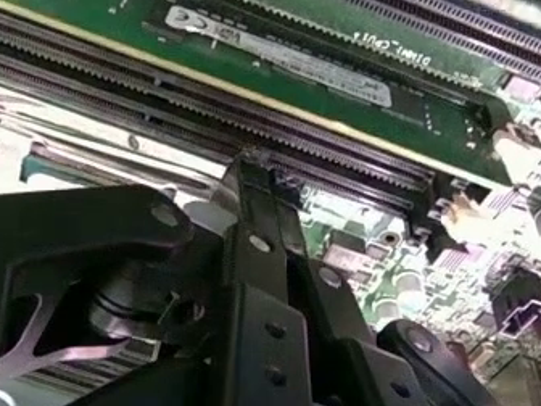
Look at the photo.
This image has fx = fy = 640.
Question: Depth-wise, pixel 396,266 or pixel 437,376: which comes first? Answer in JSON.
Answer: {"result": "pixel 437,376"}

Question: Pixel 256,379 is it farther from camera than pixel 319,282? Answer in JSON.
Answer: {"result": false}

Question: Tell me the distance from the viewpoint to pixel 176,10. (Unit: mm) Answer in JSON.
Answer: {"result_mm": 127}

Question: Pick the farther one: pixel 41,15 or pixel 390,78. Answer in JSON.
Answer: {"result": "pixel 390,78"}

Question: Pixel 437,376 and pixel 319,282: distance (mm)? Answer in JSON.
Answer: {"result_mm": 26}

